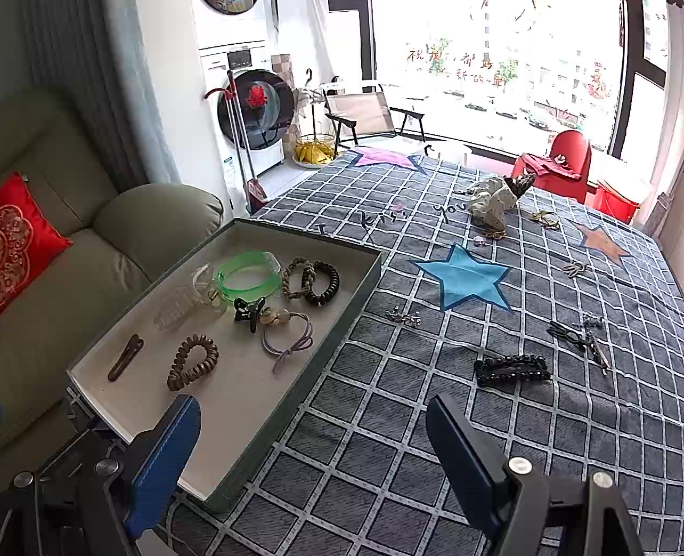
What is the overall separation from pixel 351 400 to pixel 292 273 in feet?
0.553

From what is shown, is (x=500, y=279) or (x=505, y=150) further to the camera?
(x=505, y=150)

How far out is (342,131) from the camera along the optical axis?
5.415 feet

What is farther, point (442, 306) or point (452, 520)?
point (442, 306)

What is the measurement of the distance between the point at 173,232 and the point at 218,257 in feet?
0.948

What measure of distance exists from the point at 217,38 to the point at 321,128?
39.19 inches

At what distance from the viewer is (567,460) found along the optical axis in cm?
19.8

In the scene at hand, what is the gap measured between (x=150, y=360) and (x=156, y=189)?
60.7 centimetres

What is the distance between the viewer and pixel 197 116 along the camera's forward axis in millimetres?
1070

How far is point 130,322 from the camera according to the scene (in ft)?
0.976

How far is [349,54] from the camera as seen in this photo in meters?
1.879

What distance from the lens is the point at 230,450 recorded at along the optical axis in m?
0.217

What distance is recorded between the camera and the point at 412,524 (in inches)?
6.93

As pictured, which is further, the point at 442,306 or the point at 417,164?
the point at 417,164

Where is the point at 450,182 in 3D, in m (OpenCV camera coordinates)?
(0.211, -0.186, 0.592)

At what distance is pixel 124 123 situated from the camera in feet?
2.520

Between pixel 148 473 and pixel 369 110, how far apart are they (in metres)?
1.955

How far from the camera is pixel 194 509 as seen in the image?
0.176m

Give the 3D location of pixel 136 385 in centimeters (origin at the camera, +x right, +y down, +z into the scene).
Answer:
(-19.7, 10.0, 25.9)

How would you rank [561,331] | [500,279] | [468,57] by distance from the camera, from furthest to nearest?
[468,57] → [500,279] → [561,331]

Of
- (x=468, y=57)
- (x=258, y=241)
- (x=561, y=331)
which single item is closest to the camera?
(x=561, y=331)

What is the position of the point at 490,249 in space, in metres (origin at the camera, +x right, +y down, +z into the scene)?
(0.204, -0.042, 0.419)

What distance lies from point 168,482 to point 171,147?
46.70 inches
